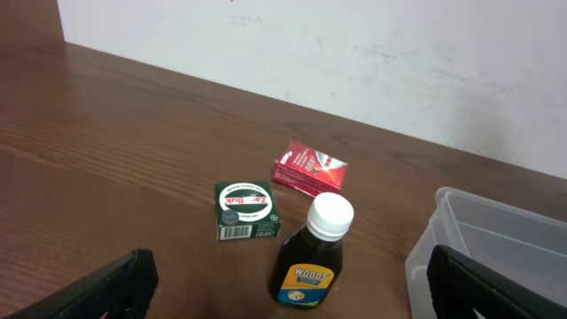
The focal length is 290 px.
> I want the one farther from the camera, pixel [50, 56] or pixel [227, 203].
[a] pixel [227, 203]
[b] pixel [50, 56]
b
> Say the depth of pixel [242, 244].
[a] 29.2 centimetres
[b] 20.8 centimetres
a
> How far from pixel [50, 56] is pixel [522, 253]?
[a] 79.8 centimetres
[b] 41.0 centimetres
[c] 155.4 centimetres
a
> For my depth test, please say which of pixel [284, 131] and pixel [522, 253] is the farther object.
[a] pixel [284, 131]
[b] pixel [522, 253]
a
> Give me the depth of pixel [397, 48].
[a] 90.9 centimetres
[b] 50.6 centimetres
b
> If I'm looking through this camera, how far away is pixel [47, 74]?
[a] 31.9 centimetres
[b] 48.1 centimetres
b
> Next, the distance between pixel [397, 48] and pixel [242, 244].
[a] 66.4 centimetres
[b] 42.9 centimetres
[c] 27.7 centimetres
b
